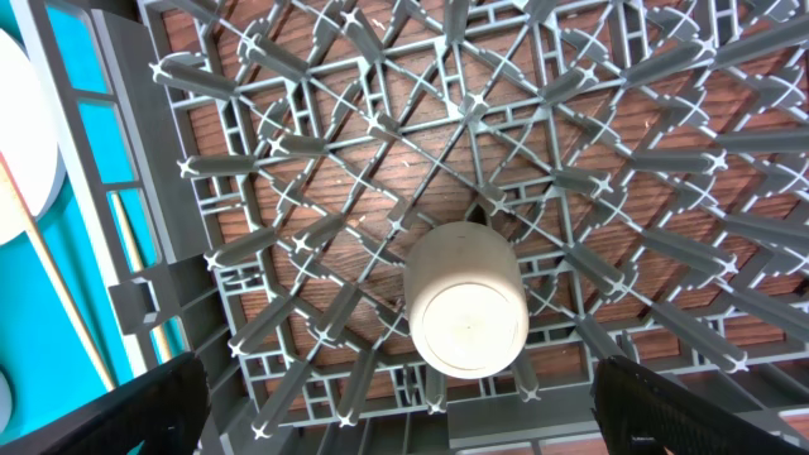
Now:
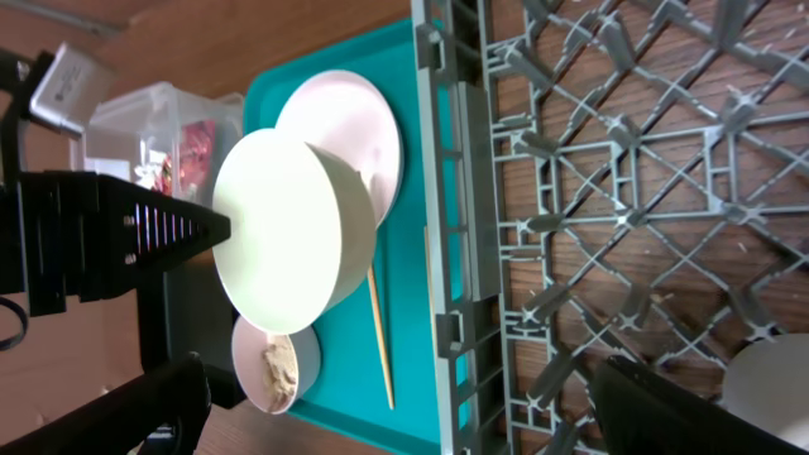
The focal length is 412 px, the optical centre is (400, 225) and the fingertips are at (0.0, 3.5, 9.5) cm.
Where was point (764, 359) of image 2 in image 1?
[421, 251]
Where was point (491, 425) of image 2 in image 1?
[226, 387]
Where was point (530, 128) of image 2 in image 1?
[202, 67]
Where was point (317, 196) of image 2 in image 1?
out of view
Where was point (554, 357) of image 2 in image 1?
[273, 301]
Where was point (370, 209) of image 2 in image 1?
out of view
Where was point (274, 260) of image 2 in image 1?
out of view
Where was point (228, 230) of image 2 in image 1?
out of view
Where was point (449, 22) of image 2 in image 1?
out of view
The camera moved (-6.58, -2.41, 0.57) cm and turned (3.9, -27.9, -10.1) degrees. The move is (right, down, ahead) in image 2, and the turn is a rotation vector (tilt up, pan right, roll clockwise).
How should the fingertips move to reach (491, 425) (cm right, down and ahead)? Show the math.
In image 1: (226, 387)
Lens distortion: small
With the camera's turn undone = (226, 387) rotated by (-3.9, 27.9, 10.1) degrees = (408, 390)
Parallax in x = 408 - 491 = -83 px
Pixels from centre = 408 - 400 = 8 px
Depth = (focal length * move right - pixels from centre * move ahead) / parallax = (412 * (-6.58) - 8 * 0.57) / (-83) = (-2710.96 - 4.56) / (-83) = -2715.52 / (-83) = 32.7 cm
Right of the camera = (x - centre x) * depth / focal length = (491 - 400) * 32.7 / 412 = 7.2 cm
Down from the camera = (y - centre y) * depth / focal length = (425 - 225) * 32.7 / 412 = 15.9 cm
Offset = (right, down, depth) - fingertips = (7.2, 15.9, 32.7) - (0.0, 3.5, 9.5) = (7.2, 12.4, 23.2) cm
If I closed now, would that point be between the fingertips? no
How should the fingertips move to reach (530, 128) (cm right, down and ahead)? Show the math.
In image 1: (202, 67)
Lens distortion: small
With the camera's turn undone = (202, 67) rotated by (-3.9, 27.9, 10.1) degrees = (441, 99)
Parallax in x = 441 - 530 = -89 px
Pixels from centre = 441 - 400 = 41 px
Depth = (focal length * move right - pixels from centre * move ahead) / parallax = (412 * (-6.58) - 41 * 0.57) / (-89) = (-2710.96 - 23.37) / (-89) = -2734.33 / (-89) = 30.7 cm
Right of the camera = (x - centre x) * depth / focal length = (530 - 400) * 30.7 / 412 = 9.7 cm
Down from the camera = (y - centre y) * depth / focal length = (128 - 225) * 30.7 / 412 = -7.2 cm
Offset = (right, down, depth) - fingertips = (9.7, -7.2, 30.7) - (0.0, 3.5, 9.5) = (9.7, -10.7, 21.2) cm
If I closed now, would that point be between the fingertips? no
